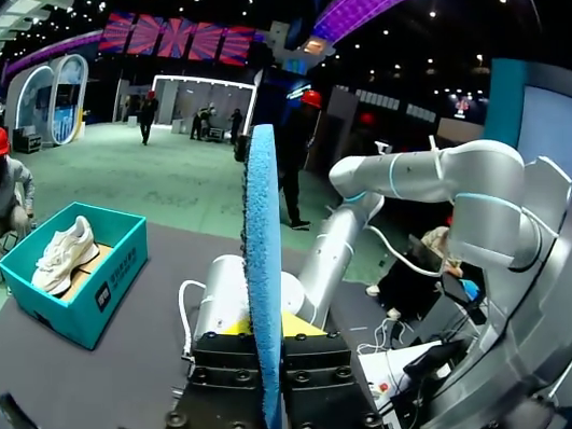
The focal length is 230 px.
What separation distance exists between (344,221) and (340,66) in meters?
6.300

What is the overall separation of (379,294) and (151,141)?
6211 mm

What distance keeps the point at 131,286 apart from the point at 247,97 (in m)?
6.580

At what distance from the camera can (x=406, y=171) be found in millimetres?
378

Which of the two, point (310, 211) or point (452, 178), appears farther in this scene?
point (310, 211)

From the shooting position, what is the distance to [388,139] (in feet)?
17.011

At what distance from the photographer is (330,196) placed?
4.604 m

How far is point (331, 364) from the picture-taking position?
0.072 m

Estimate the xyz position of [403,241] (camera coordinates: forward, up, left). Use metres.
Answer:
(3.459, -0.437, -1.975)

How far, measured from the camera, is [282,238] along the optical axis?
2614 mm

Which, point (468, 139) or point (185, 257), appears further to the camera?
point (468, 139)

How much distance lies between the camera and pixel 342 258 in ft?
1.594

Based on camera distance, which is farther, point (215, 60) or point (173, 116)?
point (173, 116)

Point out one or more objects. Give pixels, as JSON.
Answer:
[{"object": "insole", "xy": [264, 273]}]

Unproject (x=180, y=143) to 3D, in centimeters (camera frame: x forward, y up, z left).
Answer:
(574.8, 203.0, 295.7)

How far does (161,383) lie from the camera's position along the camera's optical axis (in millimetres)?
296

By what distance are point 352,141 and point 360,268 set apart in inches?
168.92

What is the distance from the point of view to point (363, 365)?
65.9 cm
